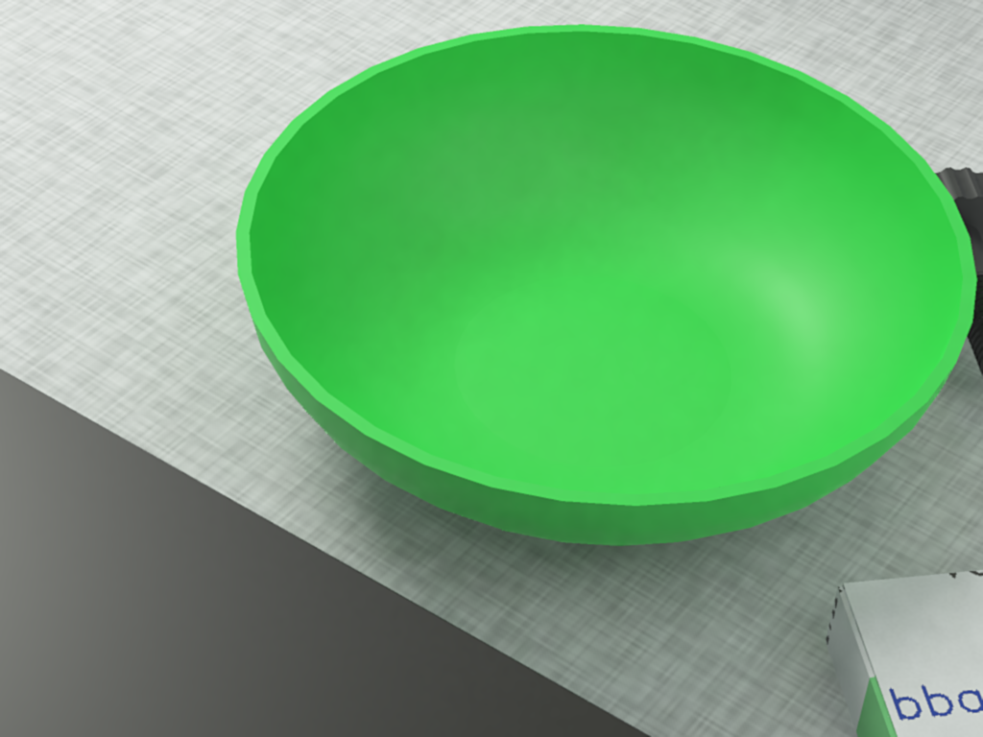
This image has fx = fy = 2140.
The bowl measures 15.9 centimetres across.
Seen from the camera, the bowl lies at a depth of 52.4 centimetres.
